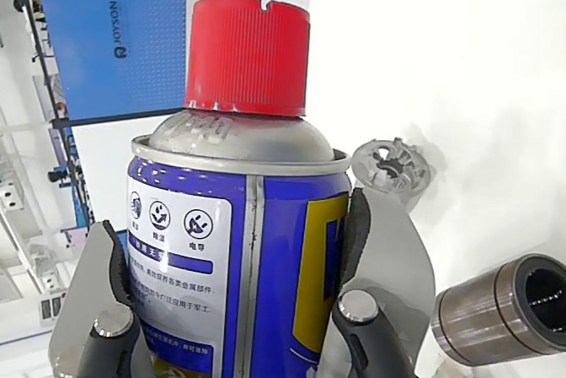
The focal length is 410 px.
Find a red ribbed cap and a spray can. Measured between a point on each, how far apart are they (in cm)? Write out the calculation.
Red ribbed cap: pixel (248, 51), depth ≈ 9.9 cm
Spray can: pixel (237, 191), depth ≈ 9.1 cm
Gap in the image plane ≈ 3.5 cm
Depth gap = 9.9 - 9.1 = 0.8 cm
Total distance = sqrt(gap in the image plane^2 + depth gap^2) = sqrt(3.5^2 + 0.8^2) = 3.6 cm
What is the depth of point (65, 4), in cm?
247.9
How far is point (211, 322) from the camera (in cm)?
9.8
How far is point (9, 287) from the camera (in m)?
5.899
